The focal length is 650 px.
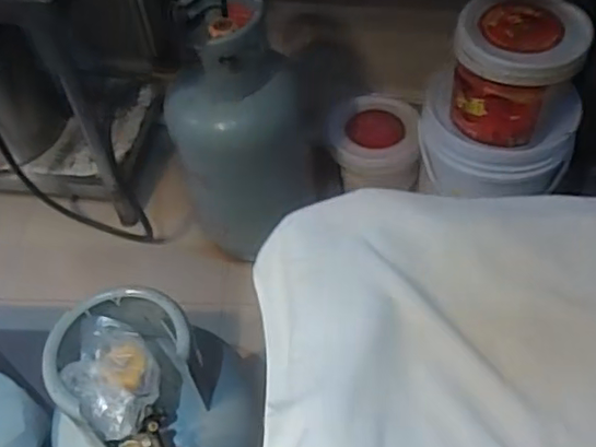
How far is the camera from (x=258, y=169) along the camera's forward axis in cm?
141.8

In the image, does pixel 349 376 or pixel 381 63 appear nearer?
pixel 349 376

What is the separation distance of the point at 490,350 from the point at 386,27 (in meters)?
1.386

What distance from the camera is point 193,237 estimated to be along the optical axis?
1.718 meters

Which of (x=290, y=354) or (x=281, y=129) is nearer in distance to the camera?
(x=290, y=354)

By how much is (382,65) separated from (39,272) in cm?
118.9

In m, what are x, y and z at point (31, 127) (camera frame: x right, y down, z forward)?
(-0.766, -0.276, 1.837)

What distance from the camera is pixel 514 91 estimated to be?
1218 mm

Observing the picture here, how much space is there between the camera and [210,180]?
1.482 metres

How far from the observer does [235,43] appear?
1.255 metres

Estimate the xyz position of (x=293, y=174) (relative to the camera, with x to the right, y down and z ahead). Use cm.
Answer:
(-1.1, -11.5, 152.4)

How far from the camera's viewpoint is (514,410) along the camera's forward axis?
51.0cm

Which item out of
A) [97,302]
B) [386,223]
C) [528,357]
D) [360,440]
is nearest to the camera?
[360,440]

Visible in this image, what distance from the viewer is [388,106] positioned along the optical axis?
1.685m

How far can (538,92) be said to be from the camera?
123.1 cm

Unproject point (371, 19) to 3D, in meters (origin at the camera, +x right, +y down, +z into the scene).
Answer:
(0.195, -0.546, 1.765)

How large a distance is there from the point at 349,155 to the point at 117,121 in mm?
675

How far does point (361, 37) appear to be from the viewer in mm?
1818

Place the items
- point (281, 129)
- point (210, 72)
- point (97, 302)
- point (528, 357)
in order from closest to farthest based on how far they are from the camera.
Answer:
point (528, 357)
point (97, 302)
point (210, 72)
point (281, 129)

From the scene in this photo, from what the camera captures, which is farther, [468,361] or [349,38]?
[349,38]

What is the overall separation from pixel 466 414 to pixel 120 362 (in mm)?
459

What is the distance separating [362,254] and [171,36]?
0.924 meters

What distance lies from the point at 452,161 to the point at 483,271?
915 mm
